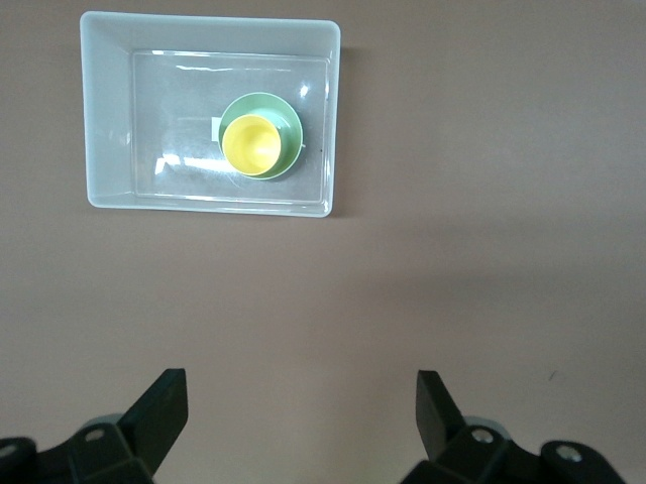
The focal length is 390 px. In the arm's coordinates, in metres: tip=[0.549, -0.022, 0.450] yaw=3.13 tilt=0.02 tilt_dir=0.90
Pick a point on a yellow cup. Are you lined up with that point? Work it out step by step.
Yellow cup: pixel (252, 143)
Going straight down, the gripper lands at: (323, 255)
Error right in the picture ≈ -0.091 m
Error up in the picture ≈ 0.165 m
Picture right, in the arm's axes = (cos(yaw), sin(yaw)) = (cos(3.13), sin(3.13)) = (-1.000, 0.012)
Picture up, in the arm's axes = (-sin(yaw), cos(yaw)) = (-0.012, -1.000)
Move = error right × picture right + error up × picture up = -0.091 × (-1.000, 0.012) + 0.165 × (-0.012, -1.000) = (0.089, -0.166) m
Target = tip + move = (0.549, -0.022) + (0.089, -0.166) = (0.638, -0.188) m
Length of the move = √(0.089² + (-0.166)²) = 0.188 m
Lined up (within 0.02 m)? 0.188 ≥ 0.02, so no
